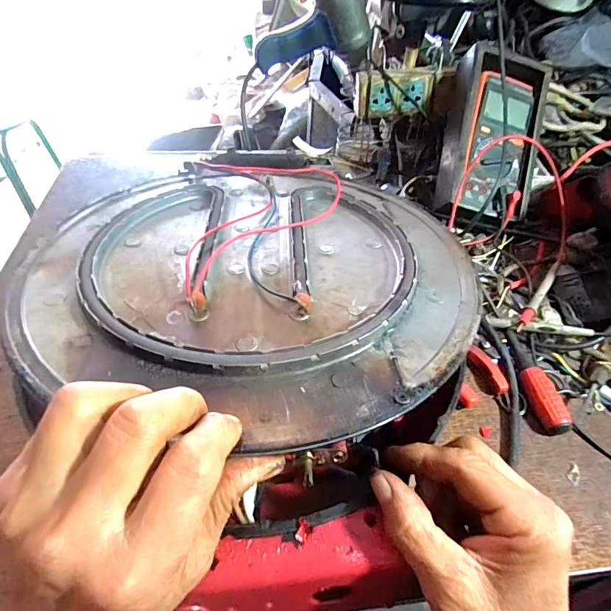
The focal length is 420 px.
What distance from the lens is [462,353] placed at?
0.823 ft

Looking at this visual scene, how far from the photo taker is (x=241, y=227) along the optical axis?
0.359m

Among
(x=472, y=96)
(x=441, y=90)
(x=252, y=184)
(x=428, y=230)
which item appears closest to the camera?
(x=428, y=230)

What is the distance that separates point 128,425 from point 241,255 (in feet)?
0.632

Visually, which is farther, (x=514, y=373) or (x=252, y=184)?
(x=252, y=184)

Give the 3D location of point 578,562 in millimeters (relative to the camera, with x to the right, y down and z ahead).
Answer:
(188, 177, 289)

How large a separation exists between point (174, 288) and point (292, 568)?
0.615 ft

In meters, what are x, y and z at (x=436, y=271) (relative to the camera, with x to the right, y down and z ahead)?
(0.102, -0.026, 0.325)

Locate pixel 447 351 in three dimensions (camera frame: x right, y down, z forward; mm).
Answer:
(86, 28, 253)

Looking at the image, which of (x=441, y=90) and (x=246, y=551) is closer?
(x=246, y=551)

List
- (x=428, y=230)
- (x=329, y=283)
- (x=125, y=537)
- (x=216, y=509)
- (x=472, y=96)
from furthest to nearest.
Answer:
(x=472, y=96) → (x=428, y=230) → (x=329, y=283) → (x=216, y=509) → (x=125, y=537)

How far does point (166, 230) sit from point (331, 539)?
0.866ft

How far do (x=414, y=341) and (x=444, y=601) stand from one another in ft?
0.437

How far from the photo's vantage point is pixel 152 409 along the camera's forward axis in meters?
0.165

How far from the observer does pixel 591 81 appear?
27.08 inches

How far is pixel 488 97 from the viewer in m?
0.527

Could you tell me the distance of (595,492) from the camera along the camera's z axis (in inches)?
12.66

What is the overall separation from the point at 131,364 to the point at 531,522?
0.721 ft

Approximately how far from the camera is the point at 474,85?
514 millimetres

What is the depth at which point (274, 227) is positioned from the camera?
0.361 metres

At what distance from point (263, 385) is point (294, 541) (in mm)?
85

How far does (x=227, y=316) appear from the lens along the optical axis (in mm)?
275

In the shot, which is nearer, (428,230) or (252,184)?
(428,230)
